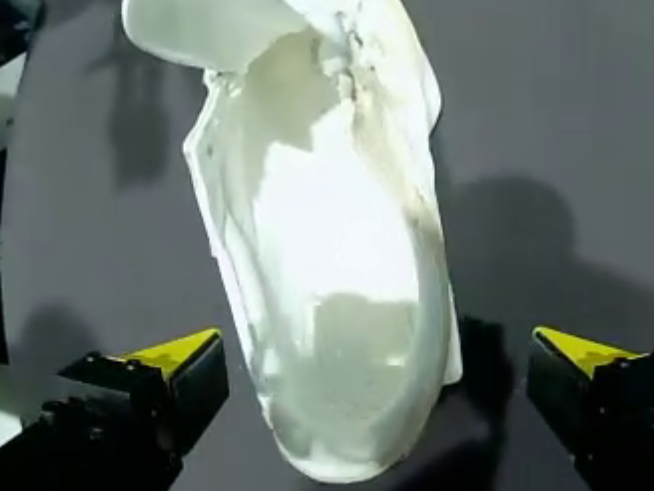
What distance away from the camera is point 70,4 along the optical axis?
327 mm

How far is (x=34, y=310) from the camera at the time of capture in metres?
0.297

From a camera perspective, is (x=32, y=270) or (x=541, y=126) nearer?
(x=541, y=126)

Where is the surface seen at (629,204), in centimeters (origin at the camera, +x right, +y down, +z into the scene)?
(17.5, -1.9, 20.0)

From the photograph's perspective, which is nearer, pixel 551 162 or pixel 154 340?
pixel 551 162

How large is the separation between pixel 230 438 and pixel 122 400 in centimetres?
20.3

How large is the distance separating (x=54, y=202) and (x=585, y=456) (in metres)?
0.371

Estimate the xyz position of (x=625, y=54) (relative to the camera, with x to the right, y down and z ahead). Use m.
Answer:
(0.193, -0.119, 0.204)

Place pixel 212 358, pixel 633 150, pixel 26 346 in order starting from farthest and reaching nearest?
pixel 26 346
pixel 633 150
pixel 212 358

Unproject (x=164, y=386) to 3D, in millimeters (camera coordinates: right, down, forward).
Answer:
(-35, 30, 82)

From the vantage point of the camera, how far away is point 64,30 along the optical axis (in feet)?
1.061

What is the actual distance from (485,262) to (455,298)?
2.6 cm

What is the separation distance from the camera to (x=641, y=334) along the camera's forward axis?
0.631 feet

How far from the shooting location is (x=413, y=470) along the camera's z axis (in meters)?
0.219

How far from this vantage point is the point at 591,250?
0.205 metres

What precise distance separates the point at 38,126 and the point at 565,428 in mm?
426

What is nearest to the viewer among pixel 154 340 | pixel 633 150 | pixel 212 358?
pixel 212 358

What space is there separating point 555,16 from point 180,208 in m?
0.279

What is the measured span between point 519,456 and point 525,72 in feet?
0.754

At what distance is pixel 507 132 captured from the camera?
8.70 inches

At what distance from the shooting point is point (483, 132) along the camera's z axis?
0.736 ft

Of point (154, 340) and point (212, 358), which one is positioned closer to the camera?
point (212, 358)

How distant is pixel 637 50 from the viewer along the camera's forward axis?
20.1cm
